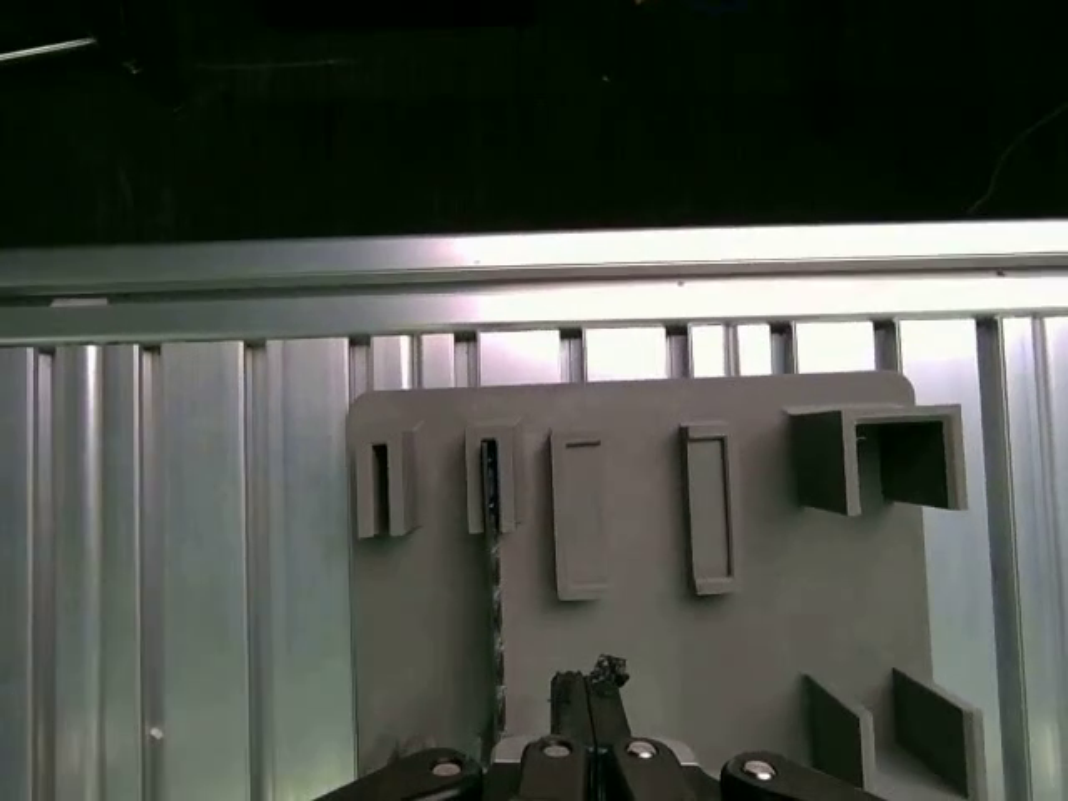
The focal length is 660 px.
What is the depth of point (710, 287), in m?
0.249
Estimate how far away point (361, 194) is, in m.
0.958
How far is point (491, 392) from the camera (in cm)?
24.0
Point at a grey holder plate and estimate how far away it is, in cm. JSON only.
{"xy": [710, 533], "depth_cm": 22.9}
